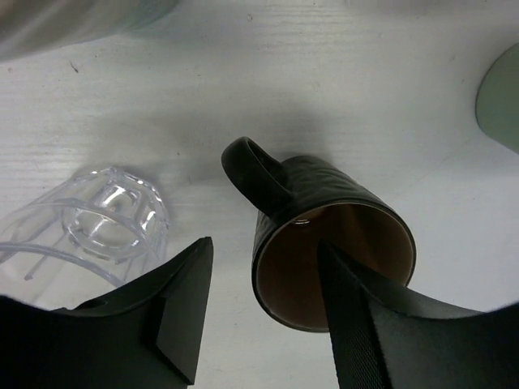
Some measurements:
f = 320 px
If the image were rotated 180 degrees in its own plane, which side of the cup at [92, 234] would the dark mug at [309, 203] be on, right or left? Left
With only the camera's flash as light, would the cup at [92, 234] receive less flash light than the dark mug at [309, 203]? Yes
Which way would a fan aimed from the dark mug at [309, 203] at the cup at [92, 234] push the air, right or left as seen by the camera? Left
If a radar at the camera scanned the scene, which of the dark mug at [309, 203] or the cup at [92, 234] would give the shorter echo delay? The dark mug
